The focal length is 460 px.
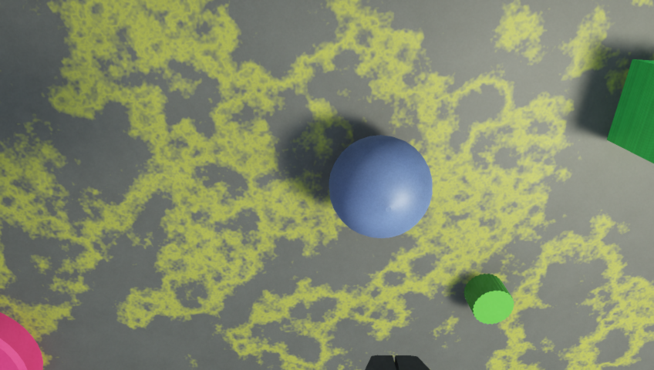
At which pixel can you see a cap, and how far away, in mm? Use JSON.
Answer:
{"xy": [488, 298], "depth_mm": 299}

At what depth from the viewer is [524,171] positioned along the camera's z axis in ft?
0.94

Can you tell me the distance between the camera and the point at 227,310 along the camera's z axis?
0.32m

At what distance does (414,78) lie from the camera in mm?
259

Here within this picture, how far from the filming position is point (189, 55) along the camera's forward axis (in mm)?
249

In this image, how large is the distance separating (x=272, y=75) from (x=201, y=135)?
0.06 meters

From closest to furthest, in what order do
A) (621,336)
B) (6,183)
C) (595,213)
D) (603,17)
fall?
(603,17) < (6,183) < (595,213) < (621,336)

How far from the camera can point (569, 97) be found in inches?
10.53

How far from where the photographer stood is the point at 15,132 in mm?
262

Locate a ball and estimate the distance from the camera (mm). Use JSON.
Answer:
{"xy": [380, 186], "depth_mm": 226}

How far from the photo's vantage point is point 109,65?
25.0cm

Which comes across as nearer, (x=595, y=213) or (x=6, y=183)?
(x=6, y=183)

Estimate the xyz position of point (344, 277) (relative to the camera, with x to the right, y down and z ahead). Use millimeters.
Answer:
(12, 62, 311)

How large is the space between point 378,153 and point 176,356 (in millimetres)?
219

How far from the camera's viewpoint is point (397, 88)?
0.857 ft

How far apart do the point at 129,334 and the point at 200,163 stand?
14.2 cm

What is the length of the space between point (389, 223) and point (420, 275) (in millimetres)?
97

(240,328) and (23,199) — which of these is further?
(240,328)

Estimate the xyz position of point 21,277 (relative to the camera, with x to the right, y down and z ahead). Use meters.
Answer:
(-0.200, 0.061, 0.300)
